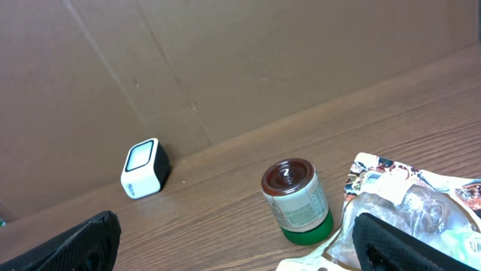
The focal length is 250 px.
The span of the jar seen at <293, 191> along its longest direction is 99 millimetres.
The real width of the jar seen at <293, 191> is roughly 60 millimetres.
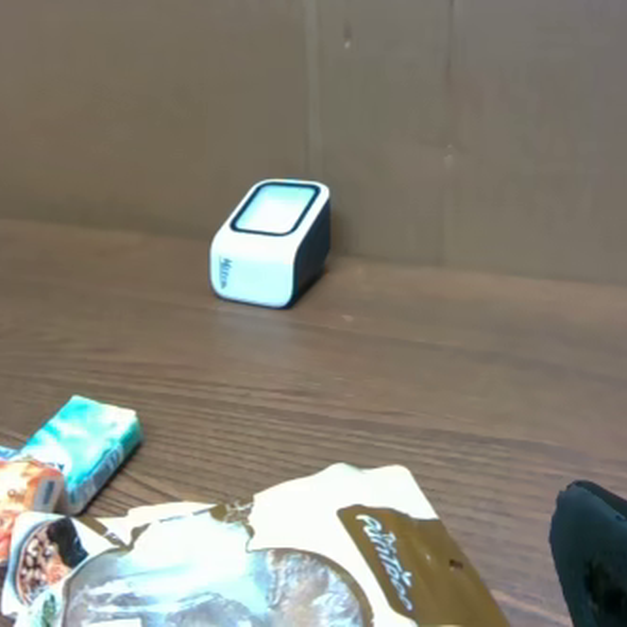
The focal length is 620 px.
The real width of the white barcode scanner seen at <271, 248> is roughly 117 millimetres.
